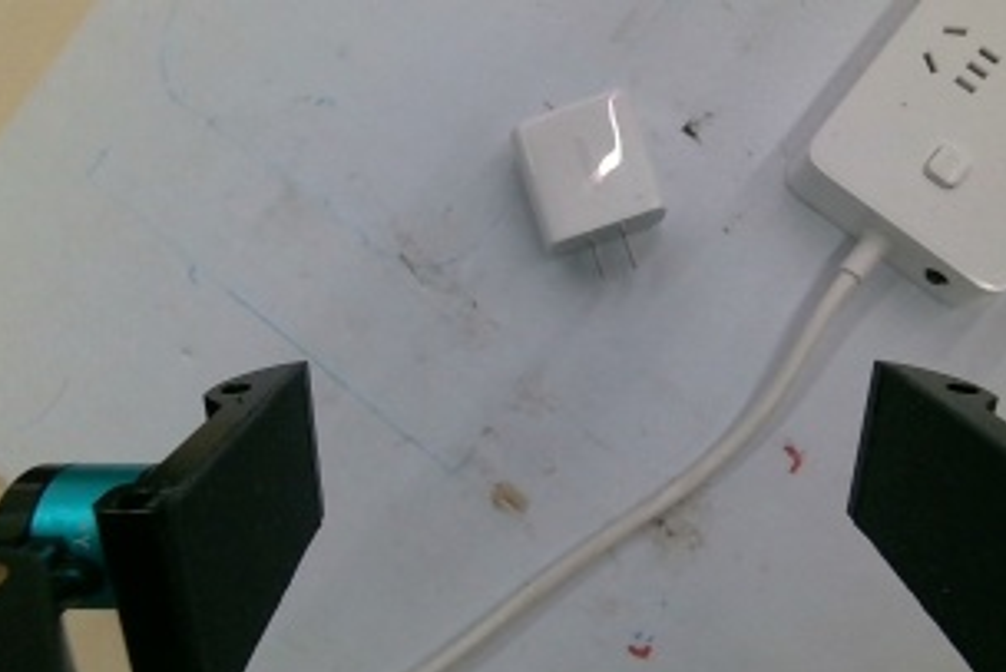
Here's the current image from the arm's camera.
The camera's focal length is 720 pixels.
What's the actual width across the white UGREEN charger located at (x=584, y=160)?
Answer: roughly 4.6 cm
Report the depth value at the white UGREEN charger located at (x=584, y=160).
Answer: roughly 26.2 cm
